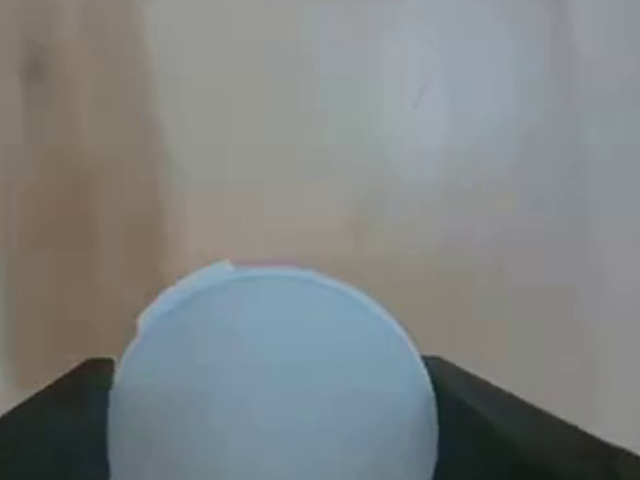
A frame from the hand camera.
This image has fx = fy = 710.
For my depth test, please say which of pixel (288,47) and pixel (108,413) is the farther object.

pixel (288,47)

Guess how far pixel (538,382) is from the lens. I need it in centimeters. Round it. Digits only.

17

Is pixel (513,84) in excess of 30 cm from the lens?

No.

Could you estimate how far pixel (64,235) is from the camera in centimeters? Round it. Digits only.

15

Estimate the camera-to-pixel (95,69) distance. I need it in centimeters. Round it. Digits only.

15

